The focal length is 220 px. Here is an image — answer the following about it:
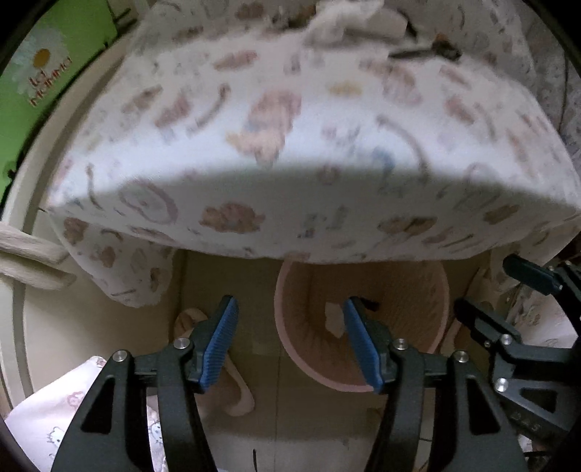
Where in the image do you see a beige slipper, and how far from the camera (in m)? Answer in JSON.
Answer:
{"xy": [232, 384], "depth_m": 0.397}

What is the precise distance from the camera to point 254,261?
50.0 cm

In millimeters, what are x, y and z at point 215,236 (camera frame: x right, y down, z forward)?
(-43, -3, 125)

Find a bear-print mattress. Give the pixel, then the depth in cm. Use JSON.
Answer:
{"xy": [291, 163], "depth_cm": 8.0}

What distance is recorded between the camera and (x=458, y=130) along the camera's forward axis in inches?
3.27

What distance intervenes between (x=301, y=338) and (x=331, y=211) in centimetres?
25.9

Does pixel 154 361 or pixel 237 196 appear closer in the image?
pixel 154 361

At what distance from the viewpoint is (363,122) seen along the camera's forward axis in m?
0.084

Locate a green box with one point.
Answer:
(48, 73)

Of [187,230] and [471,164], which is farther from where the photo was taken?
[187,230]

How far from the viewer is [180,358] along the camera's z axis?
0.211ft

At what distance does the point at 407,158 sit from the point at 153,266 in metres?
0.323

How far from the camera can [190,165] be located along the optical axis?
0.083 metres

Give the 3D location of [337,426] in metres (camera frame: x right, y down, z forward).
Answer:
(0.113, 0.434, 0.385)

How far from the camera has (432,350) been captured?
231mm

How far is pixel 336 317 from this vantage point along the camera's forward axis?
447 mm

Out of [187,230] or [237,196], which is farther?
[187,230]

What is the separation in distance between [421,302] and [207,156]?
35.3 centimetres

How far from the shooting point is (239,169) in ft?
0.268

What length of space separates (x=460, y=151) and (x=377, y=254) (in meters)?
0.109

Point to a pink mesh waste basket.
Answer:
[428,291]
